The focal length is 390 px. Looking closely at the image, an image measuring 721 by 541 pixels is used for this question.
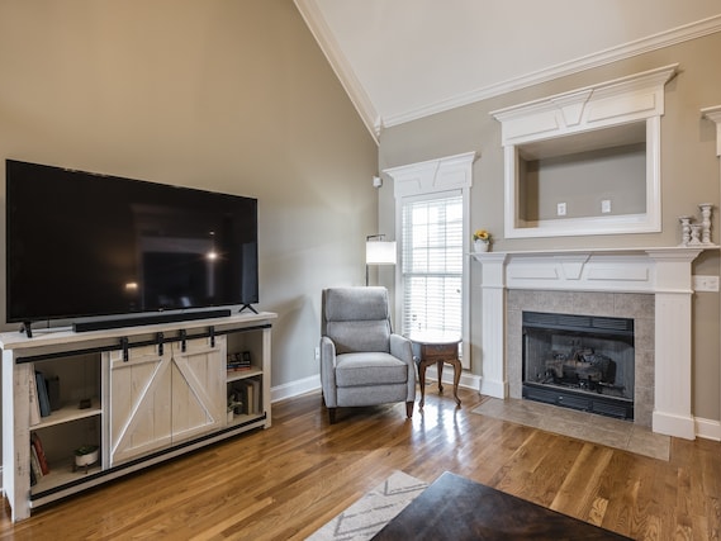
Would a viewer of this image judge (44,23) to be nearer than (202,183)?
Yes

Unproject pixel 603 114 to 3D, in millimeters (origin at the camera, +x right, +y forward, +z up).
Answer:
(2029, 3169, 1298)

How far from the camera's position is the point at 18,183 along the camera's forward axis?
208 centimetres

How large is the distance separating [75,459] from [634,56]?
4805 mm

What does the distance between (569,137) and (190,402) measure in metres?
3.72

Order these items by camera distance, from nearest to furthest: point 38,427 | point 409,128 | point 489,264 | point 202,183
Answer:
point 38,427 → point 202,183 → point 489,264 → point 409,128

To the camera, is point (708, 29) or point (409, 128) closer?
point (708, 29)

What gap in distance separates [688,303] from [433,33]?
319 cm

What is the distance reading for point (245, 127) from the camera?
11.2ft

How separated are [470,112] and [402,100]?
0.84 metres

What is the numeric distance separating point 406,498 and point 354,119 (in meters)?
3.81

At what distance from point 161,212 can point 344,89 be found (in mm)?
2632

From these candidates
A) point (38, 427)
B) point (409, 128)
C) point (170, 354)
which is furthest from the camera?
point (409, 128)

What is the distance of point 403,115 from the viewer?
176 inches

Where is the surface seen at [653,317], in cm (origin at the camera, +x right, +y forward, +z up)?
(232, 299, -37)

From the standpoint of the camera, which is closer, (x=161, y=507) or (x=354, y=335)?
(x=161, y=507)

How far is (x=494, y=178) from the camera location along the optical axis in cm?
380

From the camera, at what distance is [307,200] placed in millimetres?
3929

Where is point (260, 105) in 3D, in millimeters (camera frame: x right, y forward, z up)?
(-900, 3528, 1488)

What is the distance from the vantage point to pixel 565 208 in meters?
3.77

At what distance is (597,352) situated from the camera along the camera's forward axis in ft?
11.4

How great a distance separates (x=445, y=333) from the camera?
3.87 m

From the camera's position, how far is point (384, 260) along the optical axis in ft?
13.1
